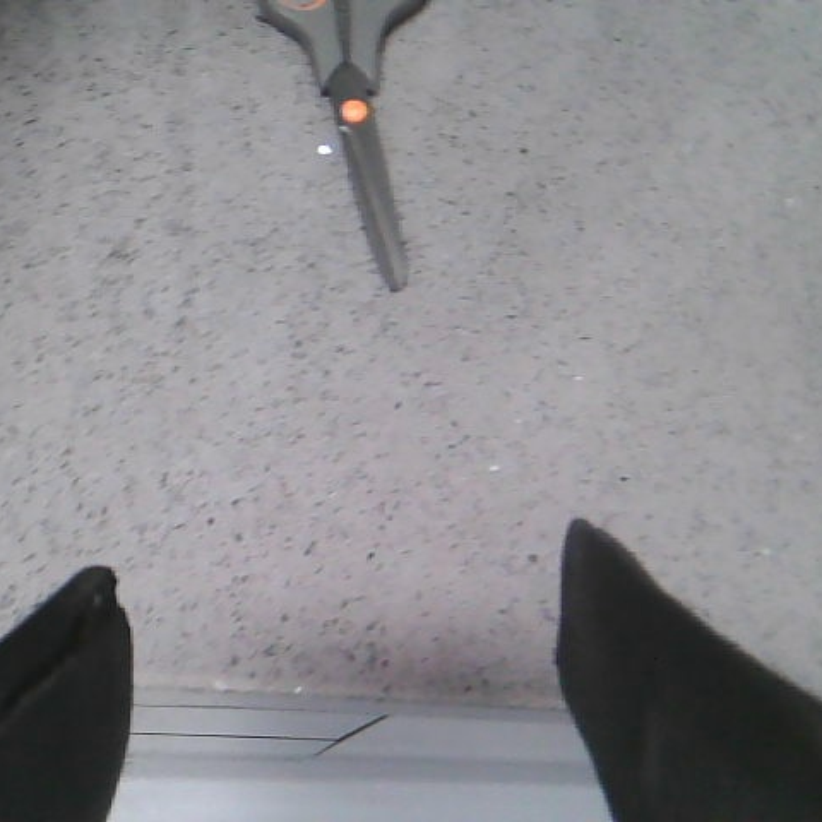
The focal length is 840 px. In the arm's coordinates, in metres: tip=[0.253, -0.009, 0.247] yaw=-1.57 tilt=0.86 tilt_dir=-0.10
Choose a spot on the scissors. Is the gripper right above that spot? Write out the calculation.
Scissors: pixel (341, 33)
Going straight down, the gripper lands at: (301, 741)
Offset right in the image ≈ 0.015 m
Offset up in the image ≈ 0.274 m
Image right, in the arm's axes = (cos(yaw), sin(yaw)) = (cos(-1.57), sin(-1.57)) = (0.001, -1.000)
Image up, in the arm's axes = (-sin(yaw), cos(yaw)) = (1.000, 0.001)
Move = offset right * image right + offset up * image up = 0.015 * (0.001, -1.000) + 0.274 * (1.000, 0.001) = (0.274, -0.015) m
New position = tip + move = (0.253, -0.009) + (0.274, -0.015) = (0.527, -0.024) m
Length of the move = sqrt(0.274^2 + (-0.015)^2) = 0.274 m
Lined up (within 0.02 m)? 0.274 >= 0.02, so no
